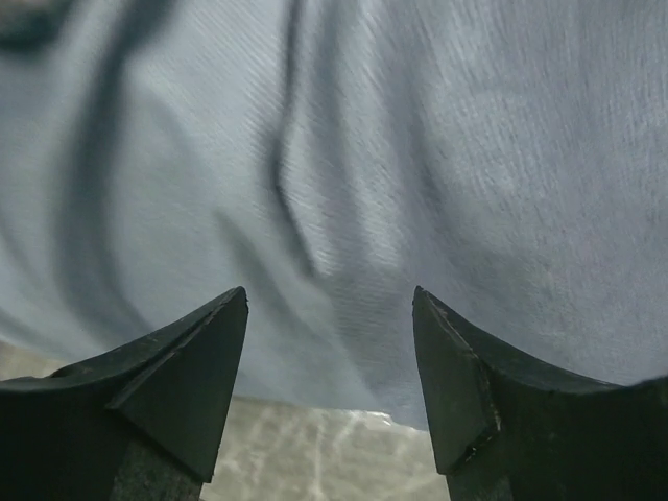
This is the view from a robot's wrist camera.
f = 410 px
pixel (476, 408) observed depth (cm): 7.6
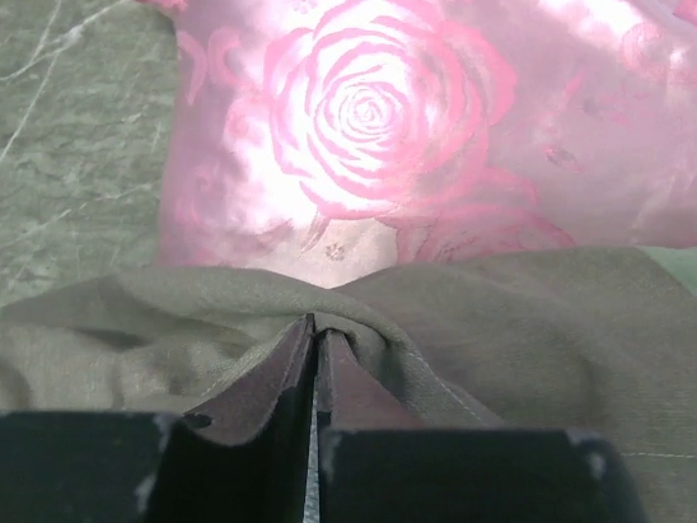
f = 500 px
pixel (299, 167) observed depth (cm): 28.3
